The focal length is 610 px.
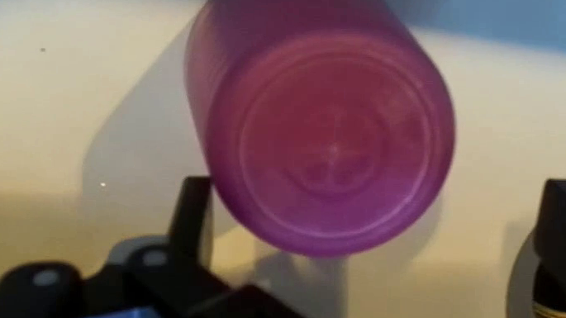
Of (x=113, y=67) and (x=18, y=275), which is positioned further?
(x=113, y=67)

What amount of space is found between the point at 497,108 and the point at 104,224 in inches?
5.96

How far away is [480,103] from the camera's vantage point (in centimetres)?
22.4

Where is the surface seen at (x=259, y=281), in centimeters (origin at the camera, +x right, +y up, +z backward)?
(-0.9, -4.8, -24.2)

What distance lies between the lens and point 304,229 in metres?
0.136

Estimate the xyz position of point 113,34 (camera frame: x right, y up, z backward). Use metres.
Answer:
(-0.057, 0.042, -0.199)

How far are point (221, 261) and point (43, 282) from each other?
0.444 ft

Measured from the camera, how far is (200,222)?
5.16 inches

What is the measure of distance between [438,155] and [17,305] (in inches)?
3.50

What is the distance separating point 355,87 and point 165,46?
96mm

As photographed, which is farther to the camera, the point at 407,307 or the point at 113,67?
the point at 407,307

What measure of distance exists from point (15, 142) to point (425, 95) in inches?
5.78

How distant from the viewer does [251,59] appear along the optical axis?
12.7 centimetres

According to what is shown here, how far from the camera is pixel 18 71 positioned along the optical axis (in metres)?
0.200

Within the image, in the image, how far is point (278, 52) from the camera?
0.413ft

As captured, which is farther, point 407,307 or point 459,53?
point 407,307

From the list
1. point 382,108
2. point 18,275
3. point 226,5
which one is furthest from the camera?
point 226,5

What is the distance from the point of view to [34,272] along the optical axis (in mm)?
106

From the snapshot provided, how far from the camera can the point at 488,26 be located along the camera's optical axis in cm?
21.3

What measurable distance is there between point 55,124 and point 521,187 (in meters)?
0.175

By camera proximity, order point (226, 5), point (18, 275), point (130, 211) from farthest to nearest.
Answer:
point (130, 211), point (226, 5), point (18, 275)

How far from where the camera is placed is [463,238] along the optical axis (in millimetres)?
244

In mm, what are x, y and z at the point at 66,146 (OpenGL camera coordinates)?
(-77, 4, -211)
